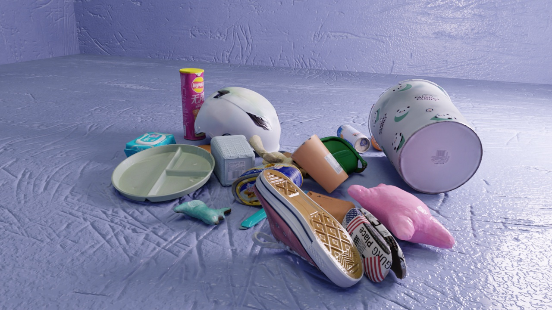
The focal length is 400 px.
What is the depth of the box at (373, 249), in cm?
65.4
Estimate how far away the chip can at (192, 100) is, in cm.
120.7
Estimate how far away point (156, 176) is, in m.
0.890
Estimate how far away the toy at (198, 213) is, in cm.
76.6
